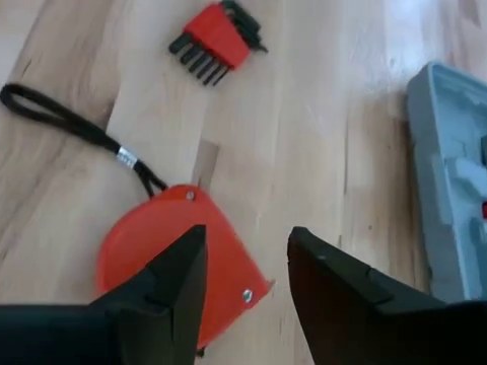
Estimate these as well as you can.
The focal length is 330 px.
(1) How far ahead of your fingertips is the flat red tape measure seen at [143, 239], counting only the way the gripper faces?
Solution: About 1.0 cm, forward only.
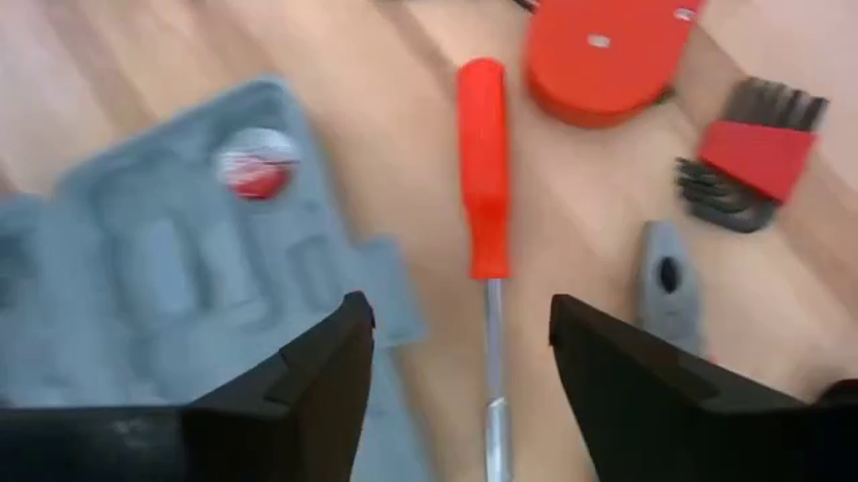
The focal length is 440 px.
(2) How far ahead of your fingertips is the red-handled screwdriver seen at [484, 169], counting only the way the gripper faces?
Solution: About 7.5 cm, forward only.
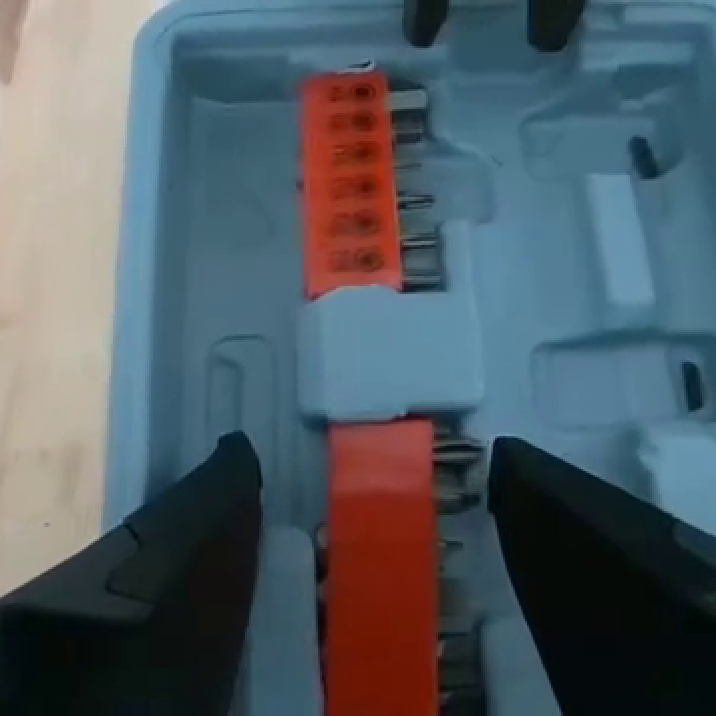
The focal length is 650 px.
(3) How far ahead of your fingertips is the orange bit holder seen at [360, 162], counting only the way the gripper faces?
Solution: About 2.7 cm, forward only.
